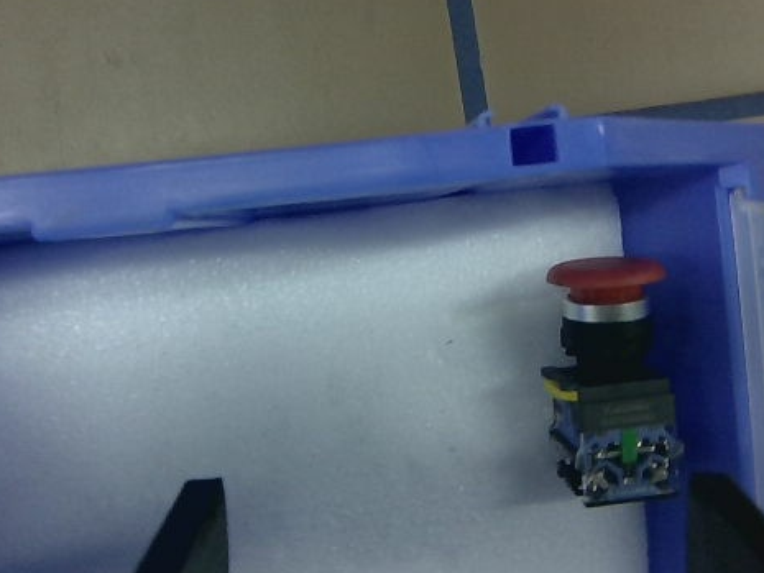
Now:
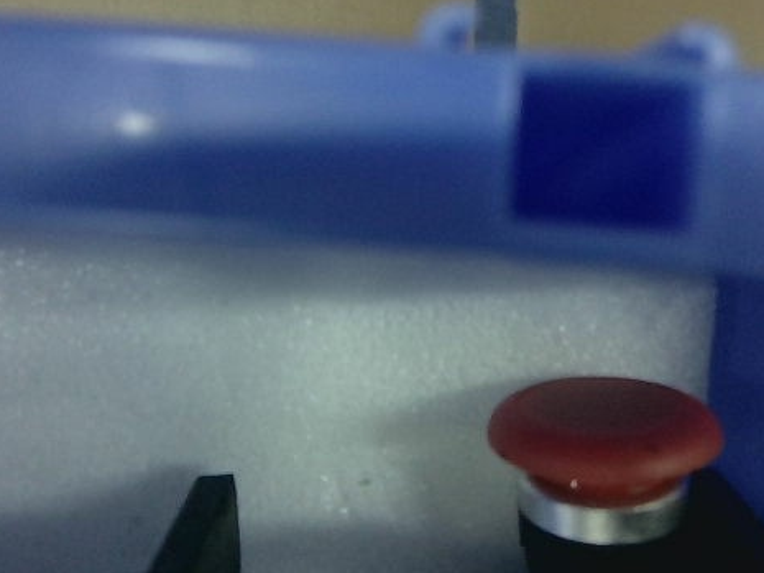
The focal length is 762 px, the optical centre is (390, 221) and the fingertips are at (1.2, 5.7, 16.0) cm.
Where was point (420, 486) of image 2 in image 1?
[480, 340]
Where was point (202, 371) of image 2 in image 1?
[347, 298]
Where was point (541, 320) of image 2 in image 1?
[527, 238]
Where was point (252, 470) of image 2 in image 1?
[386, 347]
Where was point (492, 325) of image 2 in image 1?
[501, 245]
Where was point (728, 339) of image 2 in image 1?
[627, 229]
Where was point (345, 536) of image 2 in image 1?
[446, 372]
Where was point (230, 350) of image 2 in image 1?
[363, 283]
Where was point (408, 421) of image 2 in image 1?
[466, 305]
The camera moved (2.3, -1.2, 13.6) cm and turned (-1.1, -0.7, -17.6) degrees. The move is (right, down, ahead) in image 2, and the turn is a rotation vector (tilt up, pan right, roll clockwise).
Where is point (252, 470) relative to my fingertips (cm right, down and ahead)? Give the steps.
In image 1: (386, 347)
Lens distortion: small
With the camera's turn undone = (386, 347) rotated by (1.1, 0.7, 17.6) degrees = (360, 327)
Disparity in y = 327 - 470 = -143 px
Pixels from centre = 327 - 221 = 106 px
Depth = (focal length * move down - pixels from centre * move ahead) / disparity = (762 * (-1.2) - 106 * 13.6) / (-143) = (-914.4 - 1441.6) / (-143) = -2356 / (-143) = 16.5 cm
Right of the camera = (x - centre x) * depth / focal length = (252 - 390) * 16.5 / 762 = -3.0 cm
Down from the camera = (y - centre y) * depth / focal length = (470 - 221) * 16.5 / 762 = 5.4 cm
From the fingertips = (right, down, depth) - fingertips = (-3.0, 5.4, 16.5) - (1.2, 5.7, 16.0) = (-4.2, -0.3, 0.5) cm
If I closed now, would that point be between the fingertips? maybe
